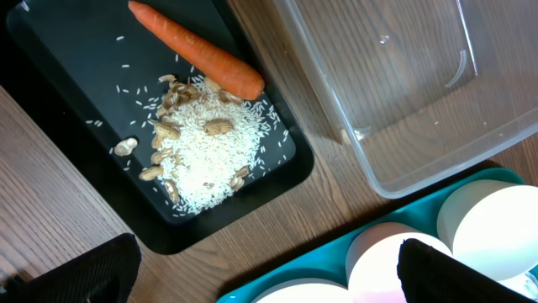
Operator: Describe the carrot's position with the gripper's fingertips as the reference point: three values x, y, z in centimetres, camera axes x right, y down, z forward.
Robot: -2.6, -9.8, 14.2
